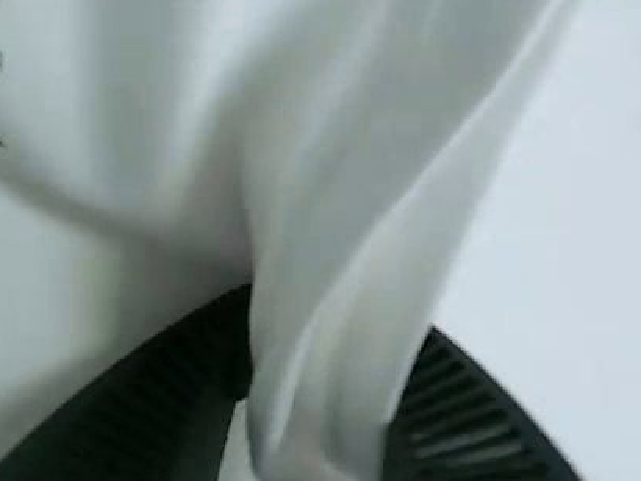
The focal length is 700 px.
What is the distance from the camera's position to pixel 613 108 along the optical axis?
0.22 m

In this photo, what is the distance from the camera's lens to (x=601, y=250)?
0.754 ft

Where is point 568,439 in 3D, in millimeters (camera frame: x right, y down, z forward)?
(82, 66, 239)

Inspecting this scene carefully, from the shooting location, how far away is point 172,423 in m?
0.11

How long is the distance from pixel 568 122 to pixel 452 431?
0.14 metres

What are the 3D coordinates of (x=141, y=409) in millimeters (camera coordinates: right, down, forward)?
(-28, 26, 110)

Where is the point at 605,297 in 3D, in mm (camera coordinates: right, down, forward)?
(93, 19, 234)

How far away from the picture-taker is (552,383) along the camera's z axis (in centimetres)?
23.1

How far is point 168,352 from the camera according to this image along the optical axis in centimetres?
12.4

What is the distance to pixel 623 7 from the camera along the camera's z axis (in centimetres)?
21.2

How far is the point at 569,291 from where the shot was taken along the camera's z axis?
227 millimetres

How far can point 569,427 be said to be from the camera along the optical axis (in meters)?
0.24

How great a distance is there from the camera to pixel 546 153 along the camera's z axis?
21.1 cm

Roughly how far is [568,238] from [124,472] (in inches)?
6.52

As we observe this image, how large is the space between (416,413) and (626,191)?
151 millimetres
